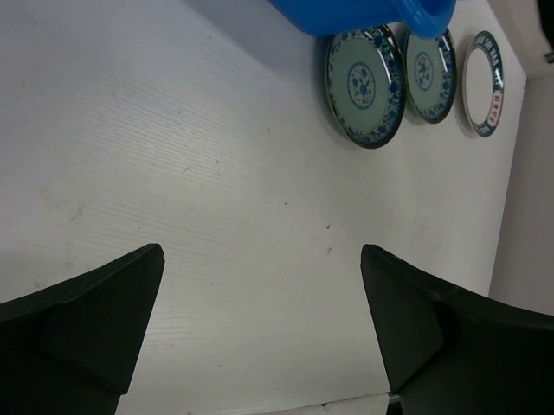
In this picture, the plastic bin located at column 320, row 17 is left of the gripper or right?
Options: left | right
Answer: right
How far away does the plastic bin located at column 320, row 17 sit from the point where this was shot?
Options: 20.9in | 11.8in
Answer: 11.8in
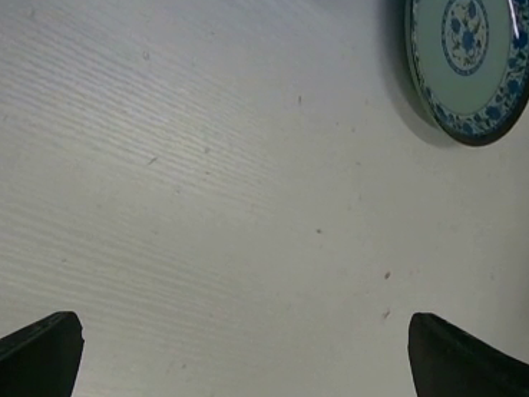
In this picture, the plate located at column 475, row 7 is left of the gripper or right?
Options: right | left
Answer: right
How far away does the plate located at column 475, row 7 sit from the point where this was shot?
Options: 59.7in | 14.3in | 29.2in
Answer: 14.3in
